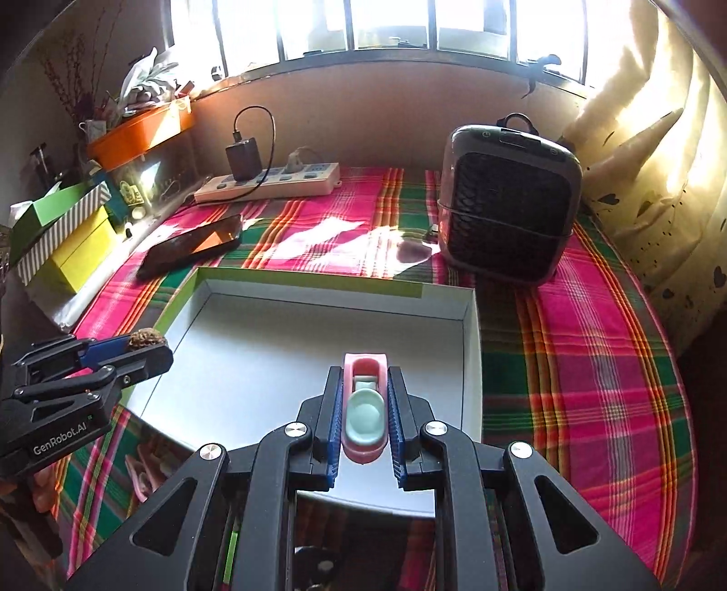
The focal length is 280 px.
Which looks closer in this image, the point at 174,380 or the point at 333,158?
the point at 174,380

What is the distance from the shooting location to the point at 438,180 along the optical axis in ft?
1.31

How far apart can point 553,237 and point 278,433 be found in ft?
0.72

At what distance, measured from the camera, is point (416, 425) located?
0.08m

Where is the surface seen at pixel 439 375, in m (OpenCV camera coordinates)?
(0.053, 0.047, 0.180)

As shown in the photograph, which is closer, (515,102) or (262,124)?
(515,102)

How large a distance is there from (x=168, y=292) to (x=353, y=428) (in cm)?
28.0

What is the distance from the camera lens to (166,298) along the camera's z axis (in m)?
0.26

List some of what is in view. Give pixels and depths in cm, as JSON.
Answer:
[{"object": "small dark fan heater", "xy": [508, 200], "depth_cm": 17.8}, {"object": "tray", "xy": [318, 300], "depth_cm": 22.4}]

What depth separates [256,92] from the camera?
405 millimetres

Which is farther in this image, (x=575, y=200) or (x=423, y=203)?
(x=423, y=203)

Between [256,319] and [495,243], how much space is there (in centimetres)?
20.8

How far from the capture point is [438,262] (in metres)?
0.26

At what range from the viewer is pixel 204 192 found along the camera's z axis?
0.40 meters

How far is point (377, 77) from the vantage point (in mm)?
357

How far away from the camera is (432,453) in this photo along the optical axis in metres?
0.07

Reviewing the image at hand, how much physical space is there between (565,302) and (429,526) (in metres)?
0.23

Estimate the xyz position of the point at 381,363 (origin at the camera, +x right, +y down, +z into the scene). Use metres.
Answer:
(0.008, 0.024, 0.115)
